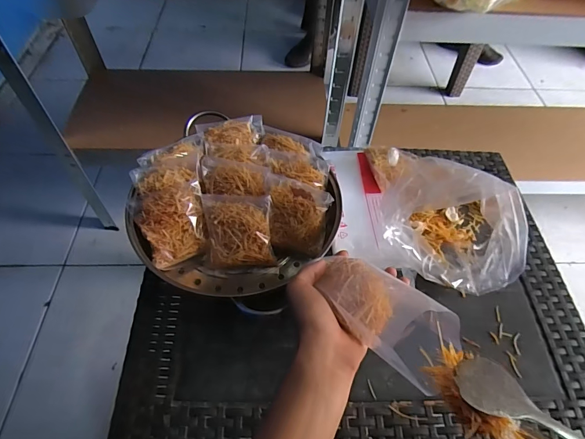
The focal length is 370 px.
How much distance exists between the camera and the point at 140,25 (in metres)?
1.679

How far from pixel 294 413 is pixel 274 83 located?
807 millimetres

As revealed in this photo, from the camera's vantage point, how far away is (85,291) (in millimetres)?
860

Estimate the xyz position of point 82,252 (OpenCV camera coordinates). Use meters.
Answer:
(-0.558, 0.087, 0.979)

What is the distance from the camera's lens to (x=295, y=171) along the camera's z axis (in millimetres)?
486

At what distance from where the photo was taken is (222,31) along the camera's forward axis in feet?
5.274

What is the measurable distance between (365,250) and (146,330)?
0.919 feet

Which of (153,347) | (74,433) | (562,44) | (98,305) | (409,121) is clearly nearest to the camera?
(153,347)

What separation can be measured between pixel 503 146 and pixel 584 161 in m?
0.248

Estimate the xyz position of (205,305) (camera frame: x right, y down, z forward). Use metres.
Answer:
(-0.103, 0.102, 0.439)

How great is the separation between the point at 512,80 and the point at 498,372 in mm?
1634

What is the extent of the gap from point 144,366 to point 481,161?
1.881ft

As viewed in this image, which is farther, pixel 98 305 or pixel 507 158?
pixel 507 158

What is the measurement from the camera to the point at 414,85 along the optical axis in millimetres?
1506

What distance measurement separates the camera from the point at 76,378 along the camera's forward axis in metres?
0.781

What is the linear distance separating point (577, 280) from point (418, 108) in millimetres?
655

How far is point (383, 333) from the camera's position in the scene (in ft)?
1.091

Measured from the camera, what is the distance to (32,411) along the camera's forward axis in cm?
75.3

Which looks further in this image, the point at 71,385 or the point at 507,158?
the point at 507,158

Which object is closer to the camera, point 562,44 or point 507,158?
point 507,158

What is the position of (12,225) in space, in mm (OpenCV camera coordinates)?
(-788, 15, 1040)

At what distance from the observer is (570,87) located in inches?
60.67

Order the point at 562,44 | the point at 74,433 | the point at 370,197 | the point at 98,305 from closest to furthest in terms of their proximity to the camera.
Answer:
1. the point at 370,197
2. the point at 74,433
3. the point at 98,305
4. the point at 562,44
